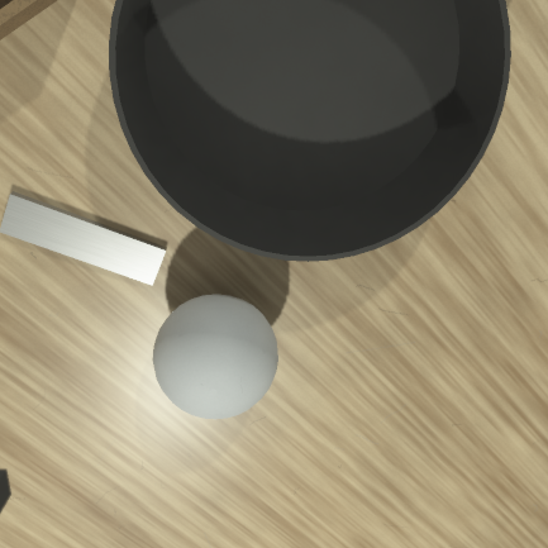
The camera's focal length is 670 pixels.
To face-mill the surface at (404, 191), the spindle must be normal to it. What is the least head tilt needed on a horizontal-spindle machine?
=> approx. 8°
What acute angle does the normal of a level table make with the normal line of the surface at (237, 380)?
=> approx. 23°
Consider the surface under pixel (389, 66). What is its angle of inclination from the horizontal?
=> approx. 0°
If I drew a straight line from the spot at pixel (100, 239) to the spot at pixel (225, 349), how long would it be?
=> approx. 8.0 centimetres
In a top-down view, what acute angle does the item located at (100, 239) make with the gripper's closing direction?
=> approx. 24°
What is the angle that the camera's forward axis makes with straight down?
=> approx. 25°
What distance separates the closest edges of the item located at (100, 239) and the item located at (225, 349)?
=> approx. 1.7 centimetres
